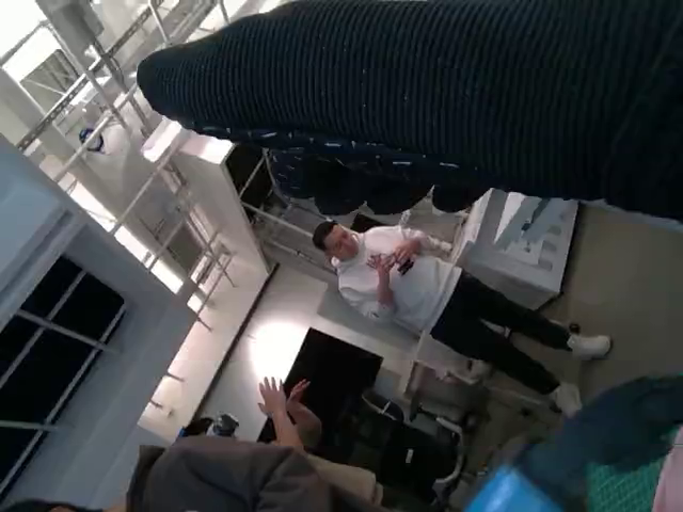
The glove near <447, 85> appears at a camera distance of 7.1 centimeters.
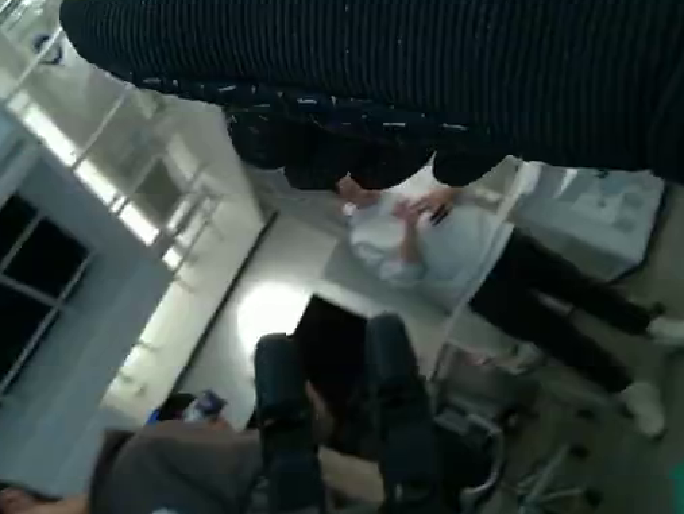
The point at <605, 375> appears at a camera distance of 155.3 centimeters.
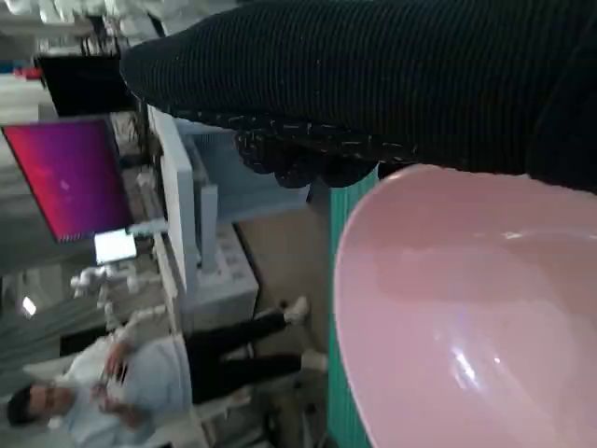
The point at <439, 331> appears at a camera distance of 21.0 centimeters.
